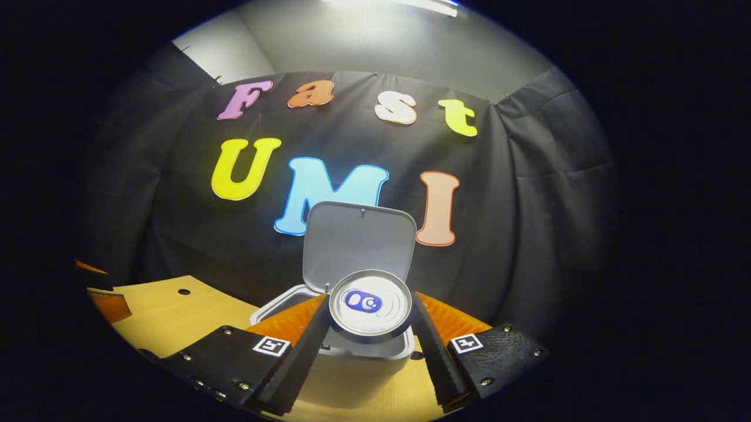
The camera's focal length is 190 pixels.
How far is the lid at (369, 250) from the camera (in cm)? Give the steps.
Physical size ≈ 18.9 cm
Edges: (304, 244), (411, 255)
Size in pixels = sqrt((411 - 304)^2 + (255 - 244)^2) = 108 px
Distance from the camera = focal length * physical size / size in pixels = 190 * 18.9 / 108 = 33.2 cm
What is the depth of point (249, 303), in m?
0.493
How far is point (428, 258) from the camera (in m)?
0.587
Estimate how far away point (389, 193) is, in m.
0.593
